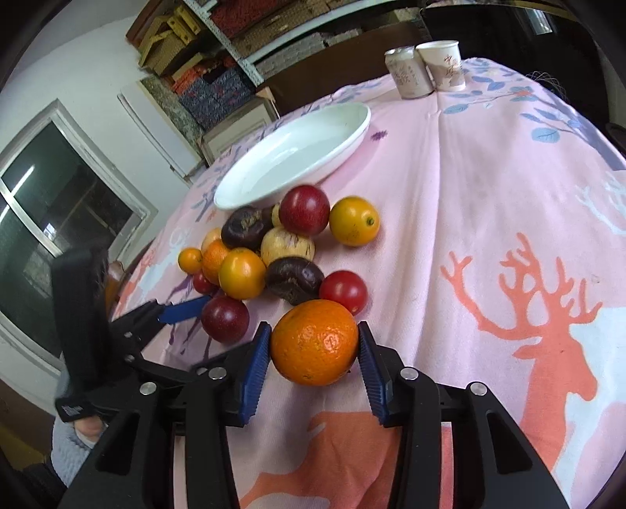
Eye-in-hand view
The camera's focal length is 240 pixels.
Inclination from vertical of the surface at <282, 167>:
88°
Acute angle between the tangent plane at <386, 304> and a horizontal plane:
0°
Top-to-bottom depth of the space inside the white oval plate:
3.0 cm
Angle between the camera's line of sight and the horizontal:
40°
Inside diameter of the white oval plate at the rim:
24.5 cm
